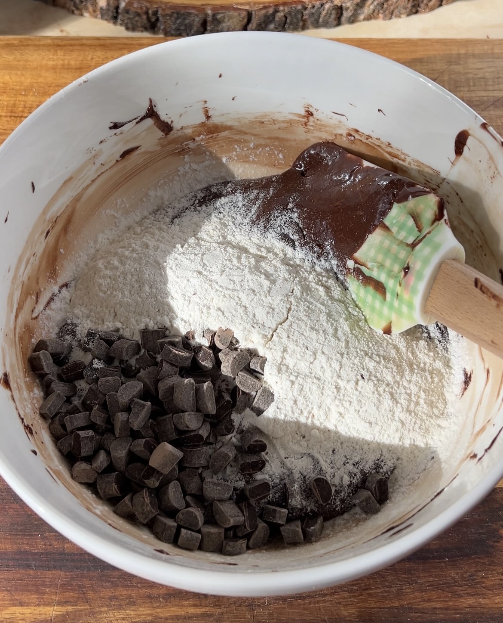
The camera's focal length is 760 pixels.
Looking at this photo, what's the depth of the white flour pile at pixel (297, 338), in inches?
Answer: Approx. 12.5 inches.
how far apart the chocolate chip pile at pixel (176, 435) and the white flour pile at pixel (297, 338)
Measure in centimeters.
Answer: Approx. 6.4 centimeters.
